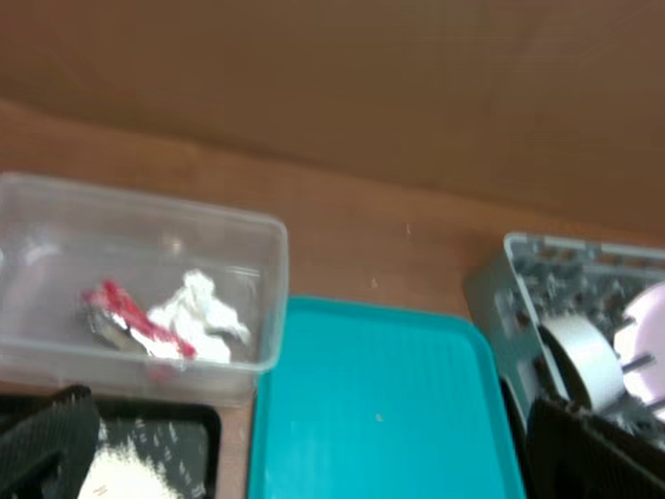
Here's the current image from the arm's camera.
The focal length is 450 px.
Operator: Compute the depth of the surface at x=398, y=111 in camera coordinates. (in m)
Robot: 0.661 m.
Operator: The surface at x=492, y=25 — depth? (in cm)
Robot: 55.9 cm.
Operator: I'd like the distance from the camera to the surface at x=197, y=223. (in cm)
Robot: 51.8 cm.
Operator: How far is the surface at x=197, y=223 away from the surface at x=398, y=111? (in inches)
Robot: 13.3 in.
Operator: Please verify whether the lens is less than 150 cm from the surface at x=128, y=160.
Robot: Yes.
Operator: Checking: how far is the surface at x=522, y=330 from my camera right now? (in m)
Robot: 0.555 m.
